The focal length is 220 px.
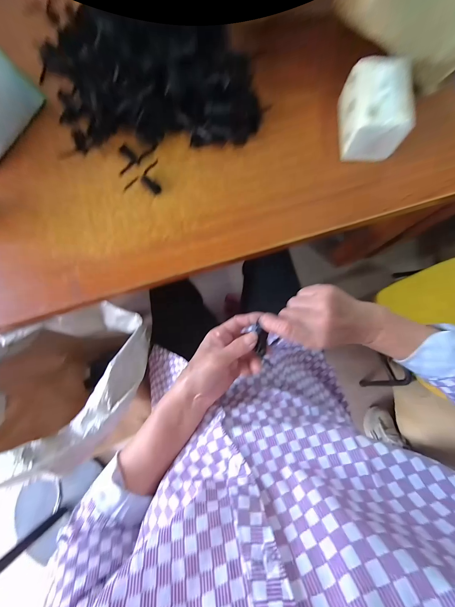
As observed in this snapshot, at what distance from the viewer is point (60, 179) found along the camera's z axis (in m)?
0.420

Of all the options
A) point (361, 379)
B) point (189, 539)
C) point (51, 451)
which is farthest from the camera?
point (361, 379)

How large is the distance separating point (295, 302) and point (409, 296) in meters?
0.672

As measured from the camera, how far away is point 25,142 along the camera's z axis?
16.77 inches

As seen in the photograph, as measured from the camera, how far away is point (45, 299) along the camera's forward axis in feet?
1.256

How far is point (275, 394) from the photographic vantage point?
1.013ft

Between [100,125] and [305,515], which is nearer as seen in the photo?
[305,515]

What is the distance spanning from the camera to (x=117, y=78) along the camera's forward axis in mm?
374

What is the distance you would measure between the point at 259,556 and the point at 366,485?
116 mm

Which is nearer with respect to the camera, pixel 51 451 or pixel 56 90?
pixel 51 451

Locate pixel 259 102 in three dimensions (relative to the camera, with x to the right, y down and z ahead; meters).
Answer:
(0.063, -0.395, 0.440)

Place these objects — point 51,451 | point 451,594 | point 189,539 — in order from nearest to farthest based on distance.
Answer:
point 451,594 → point 189,539 → point 51,451

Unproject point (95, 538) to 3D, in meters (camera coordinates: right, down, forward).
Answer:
(-0.143, 0.254, 0.241)

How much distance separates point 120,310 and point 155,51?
460 millimetres

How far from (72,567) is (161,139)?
618mm

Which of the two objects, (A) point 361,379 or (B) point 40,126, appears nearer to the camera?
(B) point 40,126

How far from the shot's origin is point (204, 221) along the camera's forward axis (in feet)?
1.348

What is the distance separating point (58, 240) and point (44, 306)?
12.2cm

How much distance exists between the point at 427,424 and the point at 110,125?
1.149 meters

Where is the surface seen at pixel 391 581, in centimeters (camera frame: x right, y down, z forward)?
(10.2, 17.3, 14.0)

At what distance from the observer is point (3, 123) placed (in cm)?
38.7

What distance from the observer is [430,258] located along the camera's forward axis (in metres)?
1.006

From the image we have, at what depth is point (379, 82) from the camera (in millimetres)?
357
